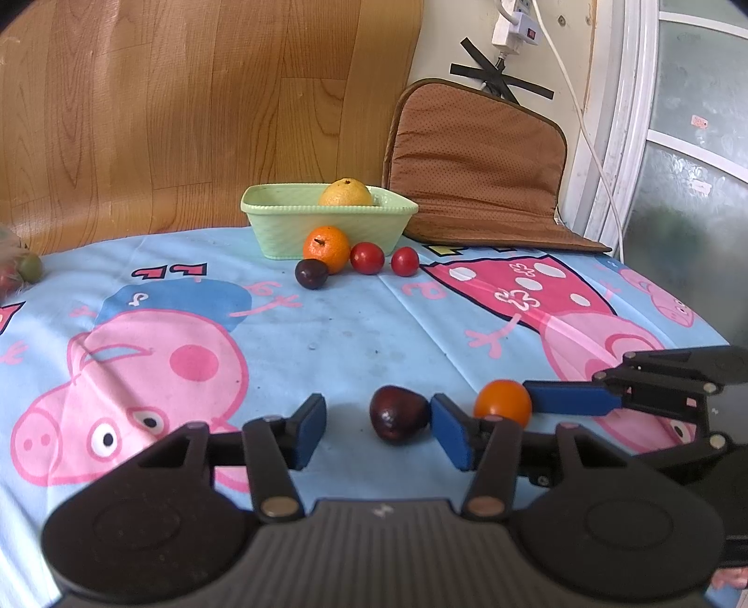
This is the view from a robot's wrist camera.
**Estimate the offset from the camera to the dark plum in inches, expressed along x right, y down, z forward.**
(0.3, 1.5, 5.7)

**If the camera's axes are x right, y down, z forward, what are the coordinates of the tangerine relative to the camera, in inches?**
(-1.8, -2.4, 10.9)

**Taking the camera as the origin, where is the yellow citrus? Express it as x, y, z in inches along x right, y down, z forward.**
(-1.7, -5.8, 15.0)

